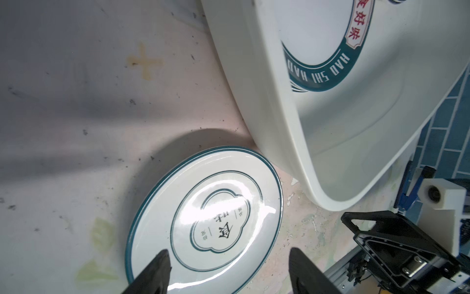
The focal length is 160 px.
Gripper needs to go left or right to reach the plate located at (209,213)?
Measured against the claw, the plate located at (209,213) lies left.
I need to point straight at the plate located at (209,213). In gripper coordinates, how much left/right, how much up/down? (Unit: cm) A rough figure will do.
The sideways and vertical offset from the gripper's axis to the plate located at (209,213) is 2 centimetres left and 4 centimetres down.
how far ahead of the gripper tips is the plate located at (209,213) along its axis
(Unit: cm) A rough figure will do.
Depth-wise, along the approach, the plate located at (209,213) lies in front of the fingers by 7 centimetres.
